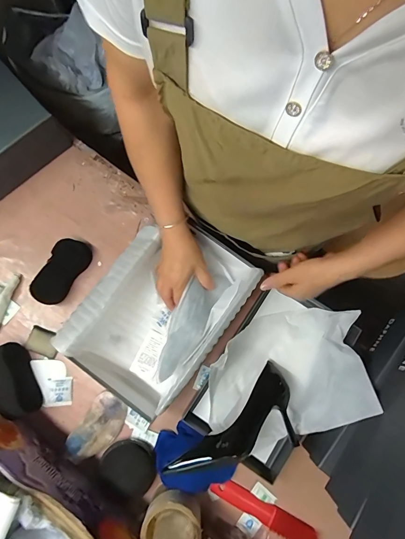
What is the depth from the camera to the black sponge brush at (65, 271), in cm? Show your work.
Edge pixels: (81, 240), (41, 303)
Physical size across the line of sight ≈ 14.0 cm
Size in pixels = √((81 − 41)² + (303 − 240)²) = 75 px
Focal length ≈ 330 px
Distance = focal length × physical size ÷ size in pixels = 330 × 14.0 ÷ 75 = 61.6 cm
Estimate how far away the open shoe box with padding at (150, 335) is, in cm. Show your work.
Edge pixels: (214, 242), (103, 386)
Physical size across the line of sight ≈ 31.3 cm
Size in pixels = √((214 − 103)² + (386 − 242)²) = 182 px
Distance = focal length × physical size ÷ size in pixels = 330 × 31.3 ÷ 182 = 56.8 cm
